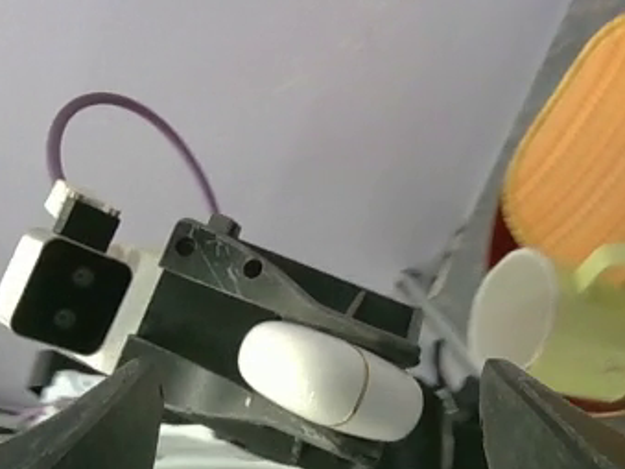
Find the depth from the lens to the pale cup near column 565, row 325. I'd estimate 15.7 in.
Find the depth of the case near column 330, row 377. I'd estimate 7.1 in.
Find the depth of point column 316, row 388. I'd estimate 7.2 in.
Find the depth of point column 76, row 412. I'd estimate 4.4 in.
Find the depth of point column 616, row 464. I'd estimate 3.5 in.
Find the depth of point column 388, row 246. I'd estimate 32.4 in.
